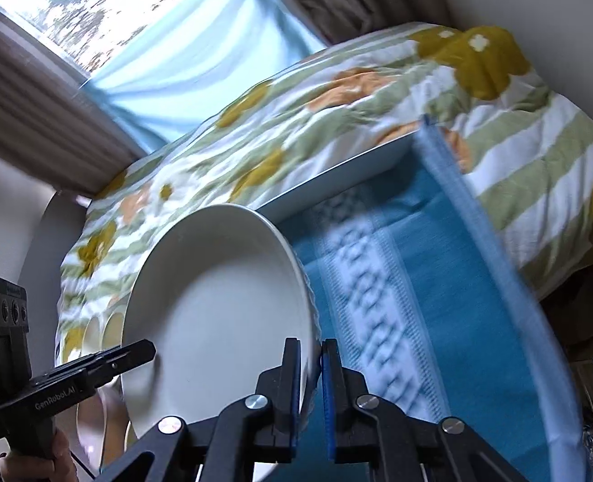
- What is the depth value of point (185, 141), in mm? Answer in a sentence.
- Point (185, 141) appears at a camera distance of 1143 mm.
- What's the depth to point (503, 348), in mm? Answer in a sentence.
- The z-distance from the camera to point (503, 348) is 150 mm.
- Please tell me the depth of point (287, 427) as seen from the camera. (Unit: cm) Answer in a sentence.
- From where the picture was taken, point (287, 427) is about 7 cm away.
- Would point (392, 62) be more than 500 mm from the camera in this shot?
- Yes.
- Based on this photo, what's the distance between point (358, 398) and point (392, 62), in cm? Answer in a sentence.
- Point (392, 62) lies at a distance from point (358, 398) of about 89 cm.
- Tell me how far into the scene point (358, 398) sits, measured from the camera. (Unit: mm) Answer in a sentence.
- In camera coordinates, point (358, 398) has a depth of 74 mm.
